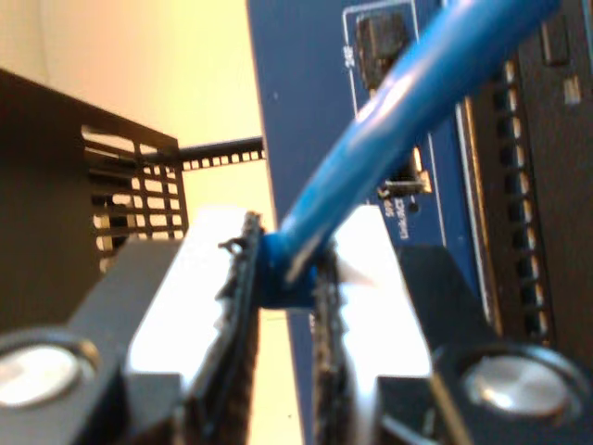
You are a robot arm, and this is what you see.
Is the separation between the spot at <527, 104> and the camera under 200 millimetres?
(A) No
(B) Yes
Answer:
B
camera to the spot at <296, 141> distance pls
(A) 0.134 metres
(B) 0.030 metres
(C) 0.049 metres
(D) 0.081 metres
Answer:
A
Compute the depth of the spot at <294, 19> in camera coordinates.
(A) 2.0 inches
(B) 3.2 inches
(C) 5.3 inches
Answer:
C
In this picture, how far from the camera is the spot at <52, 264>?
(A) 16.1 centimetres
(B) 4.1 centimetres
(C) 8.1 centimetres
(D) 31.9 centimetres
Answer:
D
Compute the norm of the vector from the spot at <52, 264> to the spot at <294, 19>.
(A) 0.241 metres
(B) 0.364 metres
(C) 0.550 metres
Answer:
A
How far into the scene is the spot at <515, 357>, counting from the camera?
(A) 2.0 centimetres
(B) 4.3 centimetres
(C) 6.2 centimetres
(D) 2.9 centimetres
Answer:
C
